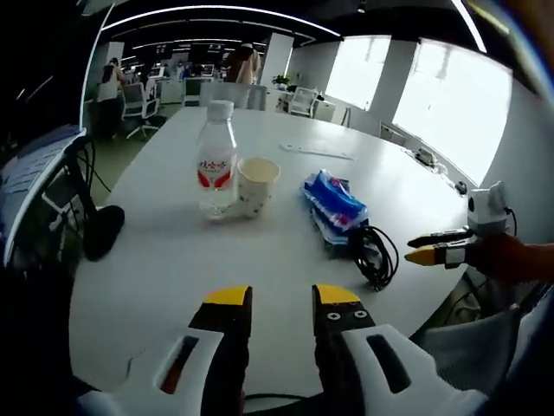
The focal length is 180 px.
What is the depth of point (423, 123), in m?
1.884
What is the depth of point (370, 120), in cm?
283.3
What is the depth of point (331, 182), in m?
0.399
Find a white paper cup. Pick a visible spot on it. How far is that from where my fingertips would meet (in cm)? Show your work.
Where the fingertips would meet: at (278, 276), depth ≈ 12.4 cm
White paper cup: at (258, 173), depth ≈ 30.3 cm
Ahead = object depth - fingertip depth = 30.3 - 12.4 = 17.9 cm
Right of the fingertips ≈ -3.8 cm
Down from the fingertips ≈ -10.5 cm
Straight-line distance = sqrt(ahead^2 + right^2 + down^2) = sqrt(17.9^2 + (-3.8)^2 + (-10.5)^2) = 21.1 cm
